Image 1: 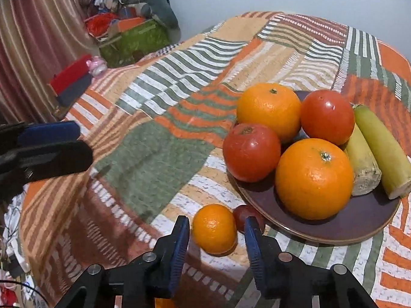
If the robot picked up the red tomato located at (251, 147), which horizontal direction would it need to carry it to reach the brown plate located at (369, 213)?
right
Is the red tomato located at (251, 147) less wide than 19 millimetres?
No.
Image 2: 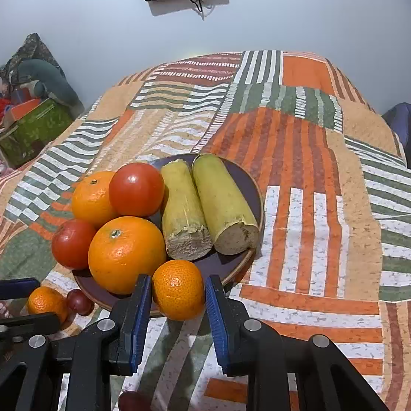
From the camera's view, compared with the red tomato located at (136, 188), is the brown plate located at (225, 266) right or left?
right
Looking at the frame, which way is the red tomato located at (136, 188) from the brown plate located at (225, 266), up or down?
up
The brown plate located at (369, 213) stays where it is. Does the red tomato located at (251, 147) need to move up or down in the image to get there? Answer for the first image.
down
